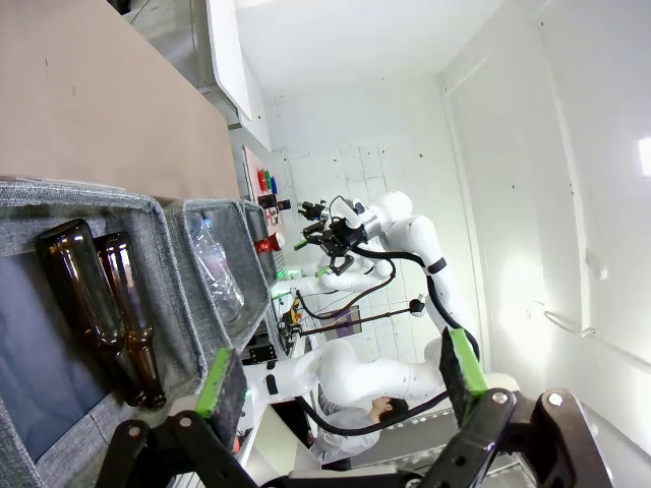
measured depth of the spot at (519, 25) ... 1.99 meters
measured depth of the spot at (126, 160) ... 0.46 meters
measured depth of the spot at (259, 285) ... 0.73 meters
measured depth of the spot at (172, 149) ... 0.64 meters
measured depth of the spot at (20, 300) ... 0.22 meters
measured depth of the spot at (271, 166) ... 3.57 meters
